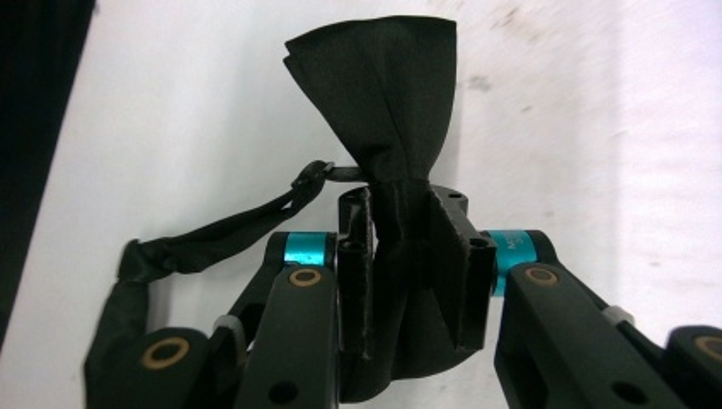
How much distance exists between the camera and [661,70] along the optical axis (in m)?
0.154

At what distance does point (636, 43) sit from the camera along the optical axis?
0.157 meters

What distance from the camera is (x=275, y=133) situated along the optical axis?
0.150 m

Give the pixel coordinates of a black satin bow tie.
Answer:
(383, 111)

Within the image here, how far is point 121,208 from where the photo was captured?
0.479 ft

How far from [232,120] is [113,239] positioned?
2.60 inches

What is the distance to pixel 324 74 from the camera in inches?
3.85

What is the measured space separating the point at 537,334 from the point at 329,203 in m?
0.091

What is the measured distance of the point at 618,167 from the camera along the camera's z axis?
0.483ft

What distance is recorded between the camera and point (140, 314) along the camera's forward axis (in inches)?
5.41

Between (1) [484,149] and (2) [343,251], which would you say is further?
(1) [484,149]

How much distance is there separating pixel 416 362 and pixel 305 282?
0.054 m

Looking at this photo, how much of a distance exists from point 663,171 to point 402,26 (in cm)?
12.5

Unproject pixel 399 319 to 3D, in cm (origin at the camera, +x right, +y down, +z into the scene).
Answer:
(1.0, 3.0, 9.8)

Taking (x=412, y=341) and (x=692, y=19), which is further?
(x=692, y=19)

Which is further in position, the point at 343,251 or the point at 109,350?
the point at 109,350

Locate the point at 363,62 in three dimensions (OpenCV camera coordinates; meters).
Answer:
(0.001, -0.038, 0.098)

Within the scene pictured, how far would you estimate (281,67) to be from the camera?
6.11 inches
